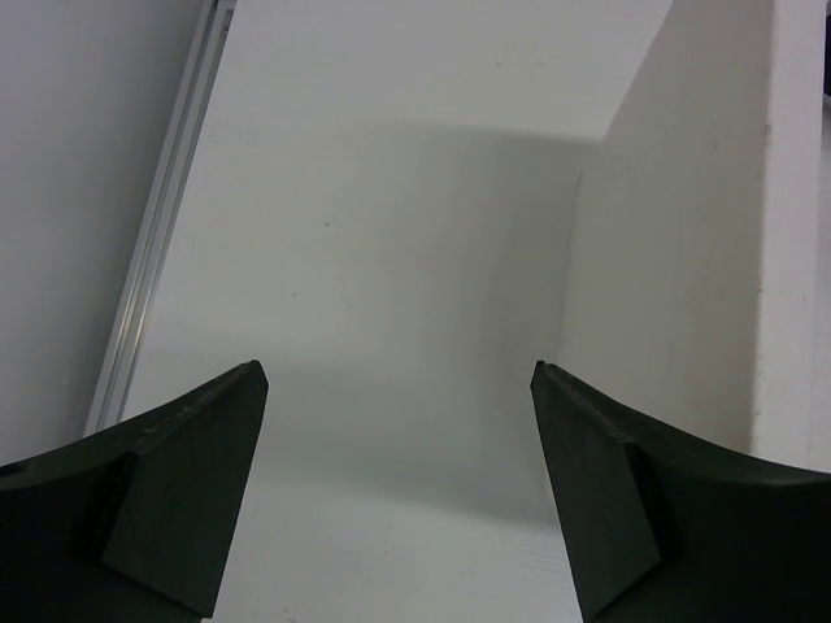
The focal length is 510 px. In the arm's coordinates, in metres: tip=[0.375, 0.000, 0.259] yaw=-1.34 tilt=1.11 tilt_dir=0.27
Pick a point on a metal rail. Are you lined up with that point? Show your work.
Metal rail: pixel (162, 221)
Going straight down, the gripper lands at: (436, 412)
Error right in the image ≈ -0.248 m
Error up in the image ≈ 0.175 m
Image right, in the arm's axes = (cos(yaw), sin(yaw)) = (cos(-1.34), sin(-1.34)) = (0.229, -0.973)
Image up, in the arm's axes = (-sin(yaw), cos(yaw)) = (0.973, 0.229)
Move = error right × image right + error up × image up = -0.248 × (0.229, -0.973) + 0.175 × (0.973, 0.229) = (0.113, 0.281) m
Goal = tip + move = (0.375, 0.000) + (0.113, 0.281) = (0.488, 0.281) m
Length of the move = √(0.113² + 0.281²) = 0.303 m
Lined up (within 0.02 m)? 0.303 ≥ 0.02, so no
